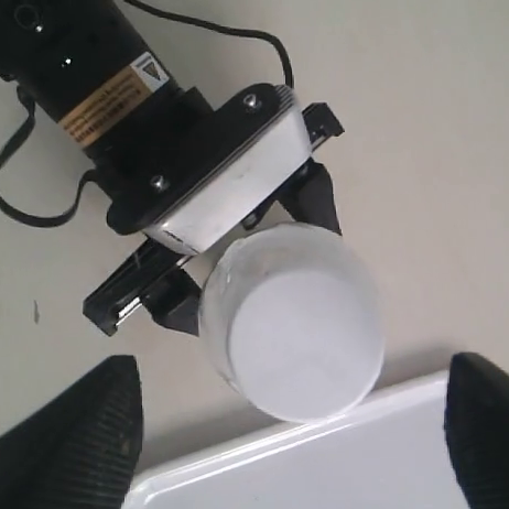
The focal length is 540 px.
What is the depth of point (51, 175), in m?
0.344
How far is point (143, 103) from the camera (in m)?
0.247
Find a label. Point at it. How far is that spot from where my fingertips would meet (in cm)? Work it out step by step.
Where the fingertips would meet: pixel (297, 396), depth ~ 12.0 cm
Label: pixel (129, 88), depth ~ 24.5 cm
Ahead = object depth - fingertip depth = 24.5 - 12.0 = 12.5 cm
Right of the fingertips ~ -7.4 cm
Down from the fingertips ~ -10.3 cm
Distance = sqrt(ahead**2 + right**2 + down**2) = sqrt(12.5**2 + (-7.4)**2 + (-10.3)**2) = 17.8 cm
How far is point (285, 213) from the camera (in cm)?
36.8
